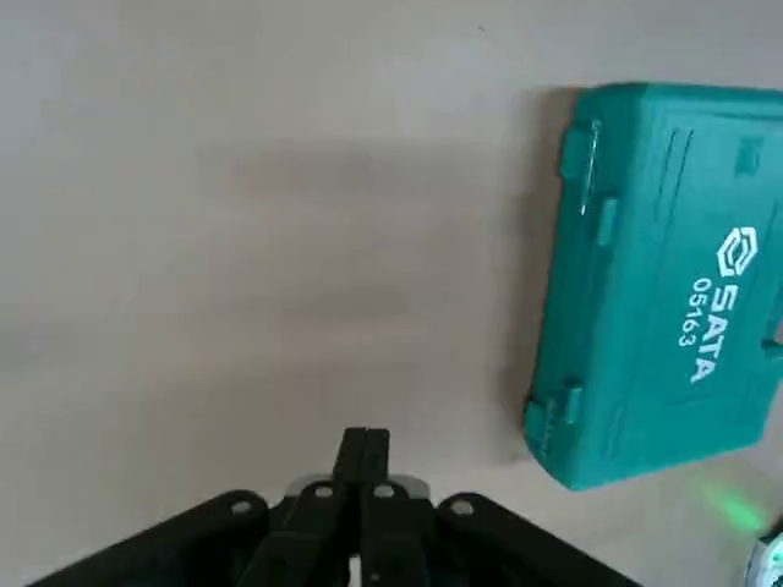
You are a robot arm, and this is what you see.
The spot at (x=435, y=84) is 0.0 centimeters above the floor.
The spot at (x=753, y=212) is 7.6 centimeters above the floor.
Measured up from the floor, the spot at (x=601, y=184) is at 4.4 centimeters.
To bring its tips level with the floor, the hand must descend 19.1 centimeters.
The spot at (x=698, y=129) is 7.2 centimeters above the floor.
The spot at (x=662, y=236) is 7.2 centimeters above the floor.
